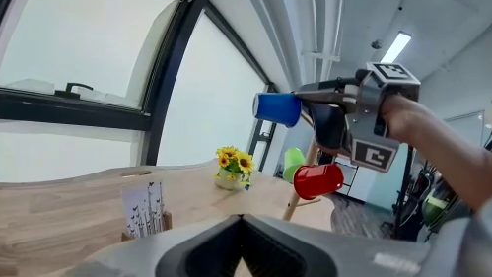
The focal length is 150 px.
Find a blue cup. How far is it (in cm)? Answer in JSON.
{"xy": [277, 108], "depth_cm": 26.2}
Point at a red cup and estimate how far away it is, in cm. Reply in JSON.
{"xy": [317, 180], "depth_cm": 24.3}
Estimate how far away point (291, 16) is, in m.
1.01
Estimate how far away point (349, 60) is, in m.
2.83
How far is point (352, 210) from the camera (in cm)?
262.4
